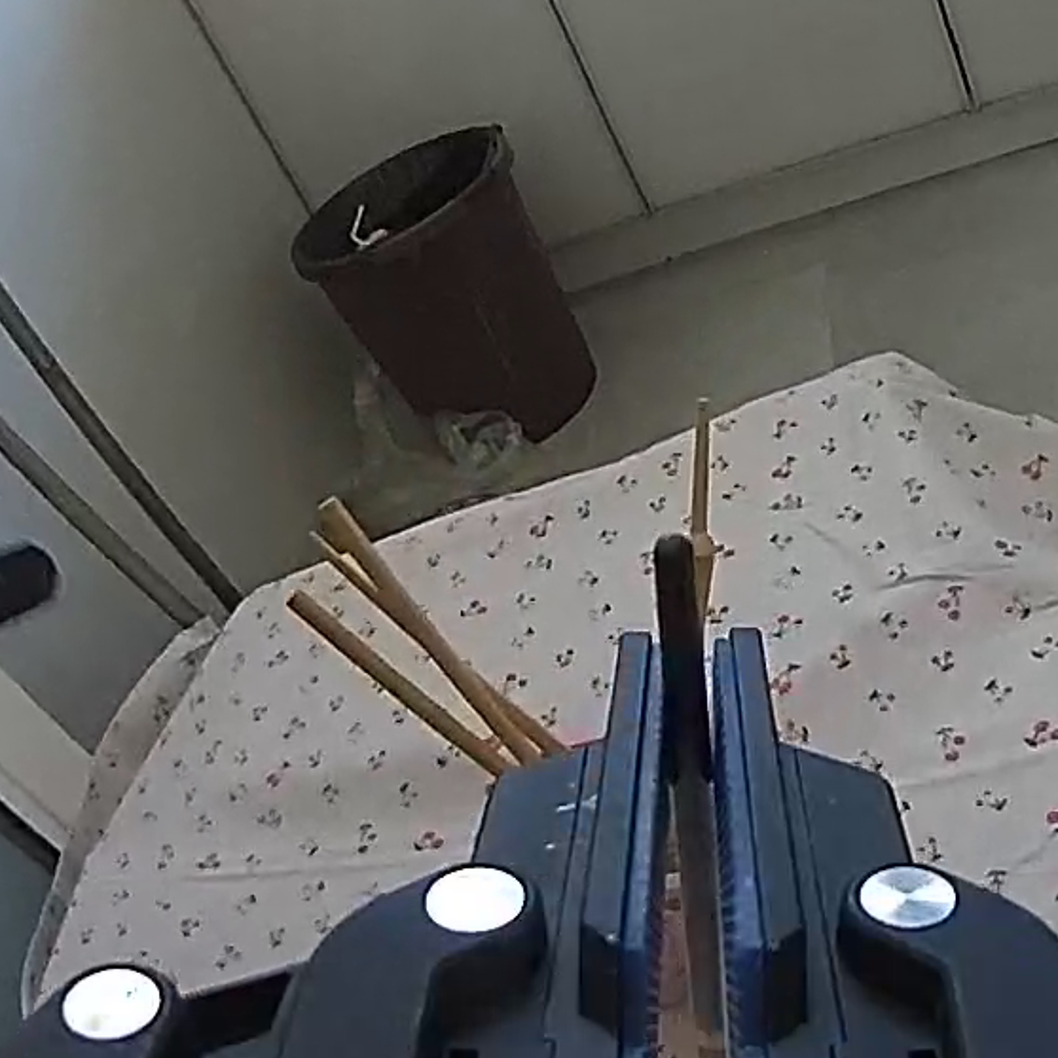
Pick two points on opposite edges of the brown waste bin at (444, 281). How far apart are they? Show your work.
Physical size ≈ 21.9 cm
Edges: (358, 341), (551, 264)
Size in the image = √((551 − 358)² + (341 − 264)²) = 208 px
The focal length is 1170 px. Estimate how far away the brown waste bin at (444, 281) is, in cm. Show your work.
Distance from the camera = focal length × physical size ÷ size in the image = 1170 × 21.9 ÷ 208 = 123.2 cm
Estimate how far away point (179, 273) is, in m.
1.12
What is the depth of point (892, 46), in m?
1.25
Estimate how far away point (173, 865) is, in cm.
59.1
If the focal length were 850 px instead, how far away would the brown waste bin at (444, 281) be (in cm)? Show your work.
Distance from the camera = focal length × physical size ÷ size in the image = 850 × 21.9 ÷ 208 = 89.5 cm
